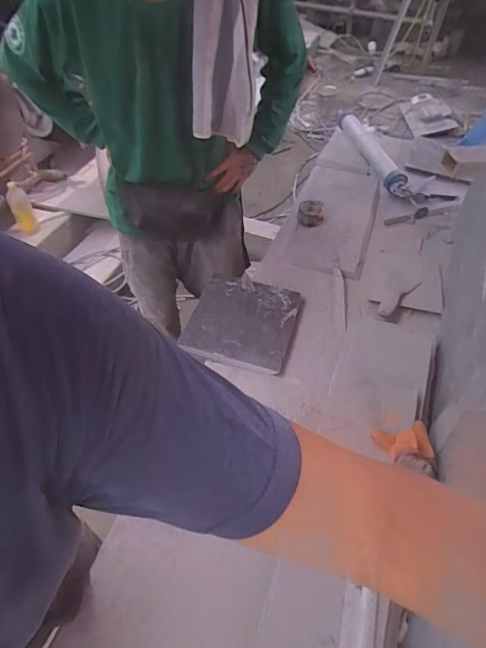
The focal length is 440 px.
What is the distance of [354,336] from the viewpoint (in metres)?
0.949

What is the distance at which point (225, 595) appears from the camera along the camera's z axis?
617mm

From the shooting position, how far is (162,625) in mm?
612

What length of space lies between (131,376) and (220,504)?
0.077 meters

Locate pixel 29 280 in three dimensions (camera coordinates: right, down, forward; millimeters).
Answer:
(-88, -18, 179)

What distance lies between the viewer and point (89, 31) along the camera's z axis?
767 mm

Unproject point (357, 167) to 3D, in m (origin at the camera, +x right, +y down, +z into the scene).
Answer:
(0.368, -0.504, 1.404)

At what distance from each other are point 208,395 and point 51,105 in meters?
1.014

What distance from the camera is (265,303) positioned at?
3.330ft

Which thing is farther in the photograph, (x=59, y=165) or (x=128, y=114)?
(x=59, y=165)

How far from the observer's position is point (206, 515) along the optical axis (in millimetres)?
216

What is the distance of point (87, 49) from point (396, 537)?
0.919 m

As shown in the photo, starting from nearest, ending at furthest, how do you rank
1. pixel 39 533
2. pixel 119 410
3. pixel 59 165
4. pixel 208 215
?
pixel 119 410 → pixel 39 533 → pixel 208 215 → pixel 59 165

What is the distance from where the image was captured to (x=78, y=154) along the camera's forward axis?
2.471 metres

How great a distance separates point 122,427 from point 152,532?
0.558 m

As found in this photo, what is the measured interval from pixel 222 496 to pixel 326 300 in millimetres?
854

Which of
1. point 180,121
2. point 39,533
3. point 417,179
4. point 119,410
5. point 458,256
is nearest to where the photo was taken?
point 119,410

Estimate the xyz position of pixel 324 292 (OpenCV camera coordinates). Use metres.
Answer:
(0.195, -0.077, 1.048)

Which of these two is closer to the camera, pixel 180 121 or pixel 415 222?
pixel 180 121

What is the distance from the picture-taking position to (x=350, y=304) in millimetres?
1016

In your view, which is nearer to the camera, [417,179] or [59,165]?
[417,179]

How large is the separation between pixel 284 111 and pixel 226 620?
1031 mm

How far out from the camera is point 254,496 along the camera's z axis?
216mm
